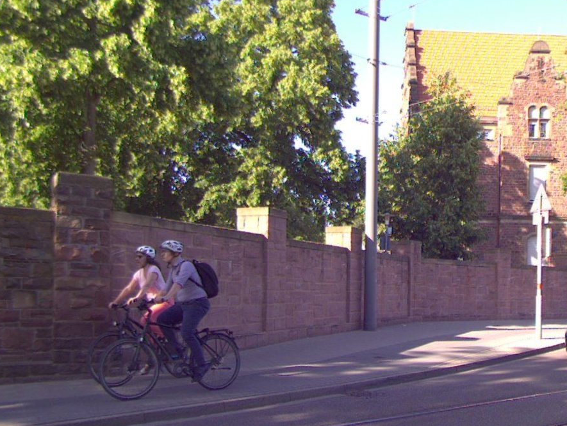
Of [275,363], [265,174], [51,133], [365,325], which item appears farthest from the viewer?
[265,174]

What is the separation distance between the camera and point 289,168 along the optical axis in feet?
112

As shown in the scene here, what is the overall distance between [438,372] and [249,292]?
417cm

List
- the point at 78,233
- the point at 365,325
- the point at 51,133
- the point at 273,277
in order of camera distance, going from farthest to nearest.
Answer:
the point at 51,133 > the point at 365,325 > the point at 273,277 > the point at 78,233

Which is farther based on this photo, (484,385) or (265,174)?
(265,174)

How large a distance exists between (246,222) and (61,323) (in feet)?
15.9

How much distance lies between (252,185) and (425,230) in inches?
414

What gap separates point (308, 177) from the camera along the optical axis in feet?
117

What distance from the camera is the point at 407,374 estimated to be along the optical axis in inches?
393

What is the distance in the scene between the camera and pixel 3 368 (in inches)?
349

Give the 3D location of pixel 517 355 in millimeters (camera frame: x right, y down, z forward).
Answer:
(4908, 2847, 12525)

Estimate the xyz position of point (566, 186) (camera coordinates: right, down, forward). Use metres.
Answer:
(19.44, -1.87, 41.48)

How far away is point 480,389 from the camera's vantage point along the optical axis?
28.0ft

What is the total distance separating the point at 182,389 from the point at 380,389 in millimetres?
2746

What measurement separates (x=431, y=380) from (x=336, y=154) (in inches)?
936

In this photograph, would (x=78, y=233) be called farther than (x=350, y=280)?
No

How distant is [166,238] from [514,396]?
5.95 meters

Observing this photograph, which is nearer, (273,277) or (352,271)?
(273,277)

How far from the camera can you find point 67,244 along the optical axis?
9.33 metres

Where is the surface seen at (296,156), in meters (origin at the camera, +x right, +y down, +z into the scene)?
(0.84, -2.88, 34.50)

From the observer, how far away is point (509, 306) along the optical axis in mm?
23772

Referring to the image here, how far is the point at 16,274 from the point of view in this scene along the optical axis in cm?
912

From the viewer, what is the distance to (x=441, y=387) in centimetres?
872
